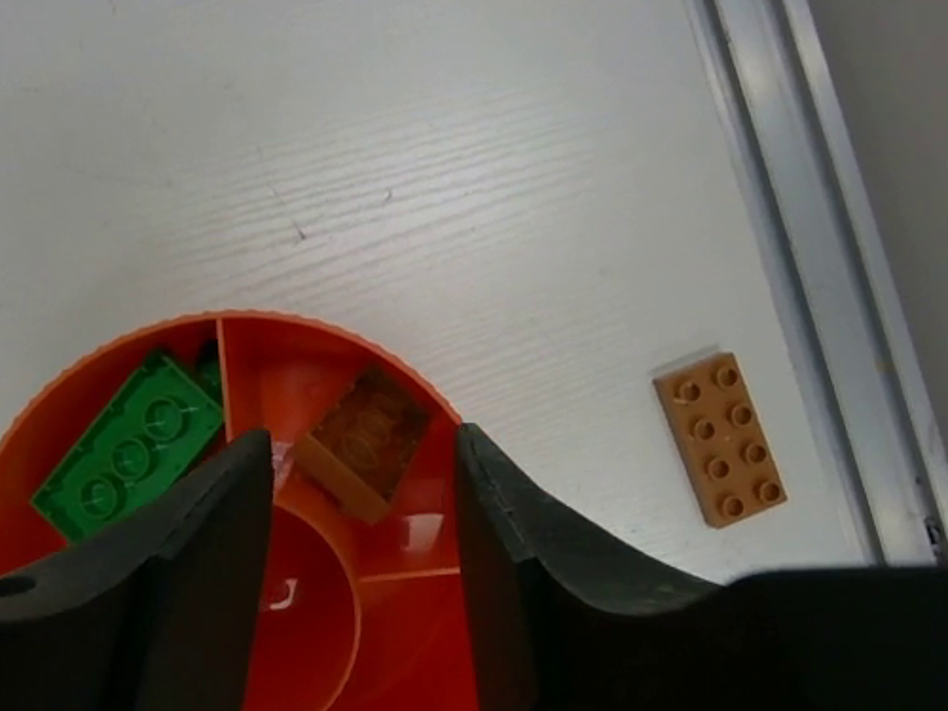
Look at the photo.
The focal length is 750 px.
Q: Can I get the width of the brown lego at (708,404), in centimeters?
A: 3.4 cm.
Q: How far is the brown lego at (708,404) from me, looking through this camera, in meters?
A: 0.299 m.
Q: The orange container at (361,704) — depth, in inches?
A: 9.8 in.
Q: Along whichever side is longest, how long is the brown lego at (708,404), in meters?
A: 0.064 m.
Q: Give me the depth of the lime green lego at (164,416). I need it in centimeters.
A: 22.7 cm.
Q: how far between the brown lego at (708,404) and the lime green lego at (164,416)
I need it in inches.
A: 8.2 in.
